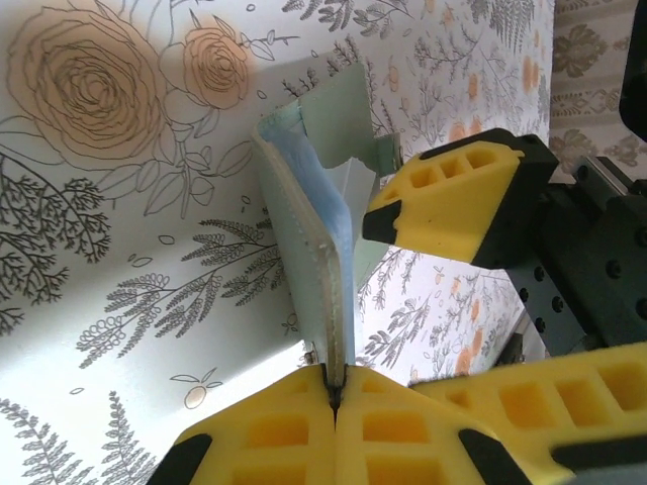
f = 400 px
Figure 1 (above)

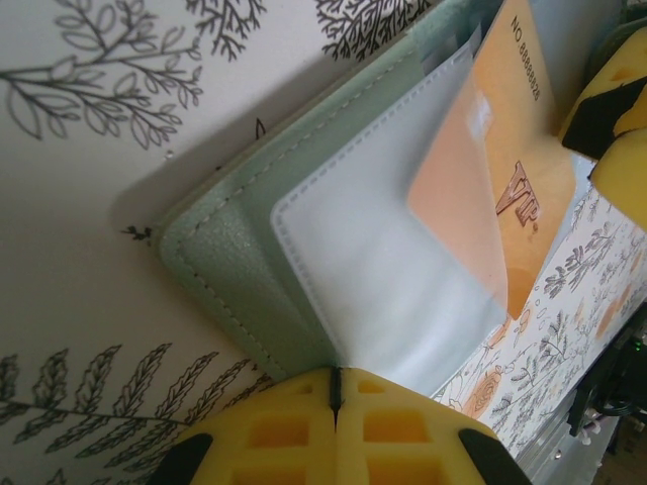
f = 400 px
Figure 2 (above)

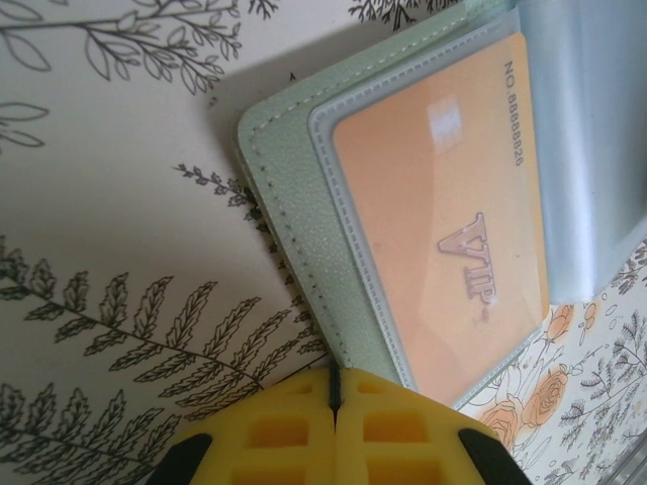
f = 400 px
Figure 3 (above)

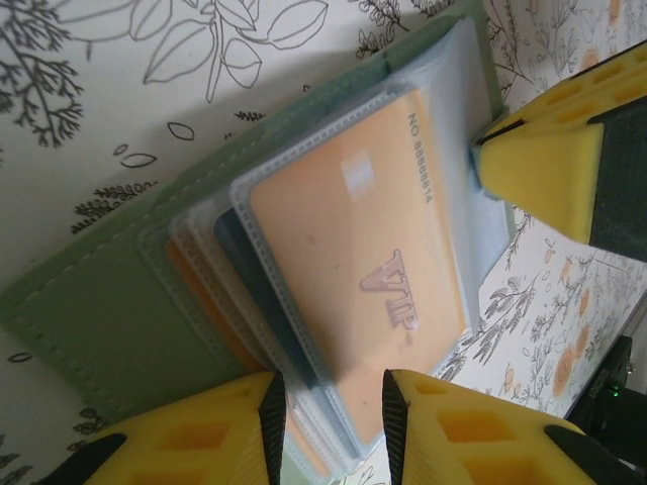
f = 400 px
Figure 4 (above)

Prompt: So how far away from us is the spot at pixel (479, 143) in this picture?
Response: The depth is 13.4 cm.

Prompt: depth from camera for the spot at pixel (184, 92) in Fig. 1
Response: About 12.5 cm from the camera.

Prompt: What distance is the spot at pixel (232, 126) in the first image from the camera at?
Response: Close to 14.1 cm.

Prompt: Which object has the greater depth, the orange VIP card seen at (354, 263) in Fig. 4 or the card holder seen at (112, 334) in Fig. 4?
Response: The orange VIP card lies farther out.

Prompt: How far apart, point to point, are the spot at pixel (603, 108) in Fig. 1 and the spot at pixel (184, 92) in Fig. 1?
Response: Straight line: 63.2 cm.

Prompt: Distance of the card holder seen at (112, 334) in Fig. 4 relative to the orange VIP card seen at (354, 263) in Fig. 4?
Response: It's about 5.3 cm.

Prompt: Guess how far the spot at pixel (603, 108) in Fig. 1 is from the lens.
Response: I'd estimate 55.5 cm.

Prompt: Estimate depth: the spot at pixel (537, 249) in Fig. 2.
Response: About 13.0 cm.

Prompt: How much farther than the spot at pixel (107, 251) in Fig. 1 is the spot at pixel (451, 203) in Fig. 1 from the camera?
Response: Around 4.4 cm deeper.

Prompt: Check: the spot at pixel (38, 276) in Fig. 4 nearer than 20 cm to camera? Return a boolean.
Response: True

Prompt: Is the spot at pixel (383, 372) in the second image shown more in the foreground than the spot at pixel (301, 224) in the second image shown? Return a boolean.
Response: False

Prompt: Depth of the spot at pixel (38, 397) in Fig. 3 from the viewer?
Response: I'd say 6.1 cm.

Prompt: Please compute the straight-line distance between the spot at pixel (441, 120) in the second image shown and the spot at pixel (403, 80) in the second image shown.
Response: Close to 1.4 cm.

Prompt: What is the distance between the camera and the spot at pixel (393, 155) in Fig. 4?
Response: The spot at pixel (393, 155) in Fig. 4 sits about 9.9 cm away.

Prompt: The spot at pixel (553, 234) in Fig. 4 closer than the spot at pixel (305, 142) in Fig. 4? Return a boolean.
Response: False

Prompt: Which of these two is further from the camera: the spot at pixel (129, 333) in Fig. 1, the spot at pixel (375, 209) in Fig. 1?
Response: Looks like the spot at pixel (375, 209) in Fig. 1.

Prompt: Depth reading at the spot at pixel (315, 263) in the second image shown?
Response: Roughly 7.6 cm.

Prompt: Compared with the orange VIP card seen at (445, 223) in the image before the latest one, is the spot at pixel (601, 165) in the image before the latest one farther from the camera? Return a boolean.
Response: True

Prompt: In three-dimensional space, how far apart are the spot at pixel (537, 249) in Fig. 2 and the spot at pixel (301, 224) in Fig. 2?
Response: About 9.5 cm.

